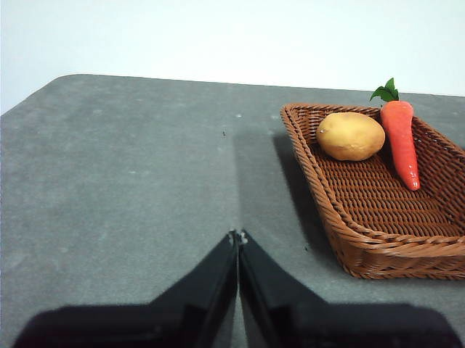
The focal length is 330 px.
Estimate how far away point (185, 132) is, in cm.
50.7
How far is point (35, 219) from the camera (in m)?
0.31
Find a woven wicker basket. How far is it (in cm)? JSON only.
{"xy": [370, 206], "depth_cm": 35.6}
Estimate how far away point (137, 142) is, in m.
0.46
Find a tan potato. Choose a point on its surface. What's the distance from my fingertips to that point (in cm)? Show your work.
Where the fingertips would meet: at (240, 253), depth ≈ 12.3 cm
Tan potato: at (347, 135), depth ≈ 39.8 cm
Ahead = object depth - fingertip depth = 39.8 - 12.3 = 27.5 cm
Right of the fingertips ≈ 13.1 cm
Down from the fingertips ≈ -7.6 cm
Distance = sqrt(ahead^2 + right^2 + down^2) = sqrt(27.5^2 + 13.1^2 + (-7.6)^2) = 31.4 cm
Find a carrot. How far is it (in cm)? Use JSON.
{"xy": [396, 112], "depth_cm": 43.8}
